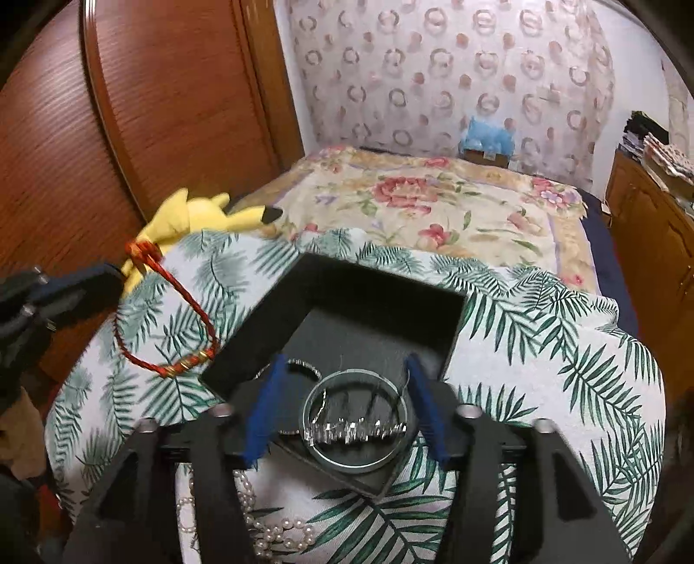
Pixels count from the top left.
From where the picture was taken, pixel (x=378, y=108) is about 162 centimetres away.
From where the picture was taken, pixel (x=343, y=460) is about 15 centimetres away.
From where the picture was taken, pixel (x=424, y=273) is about 62 centimetres away.
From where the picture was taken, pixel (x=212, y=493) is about 4 centimetres away.
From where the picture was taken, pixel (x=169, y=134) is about 68 centimetres away.
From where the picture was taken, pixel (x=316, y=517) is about 13 centimetres away.
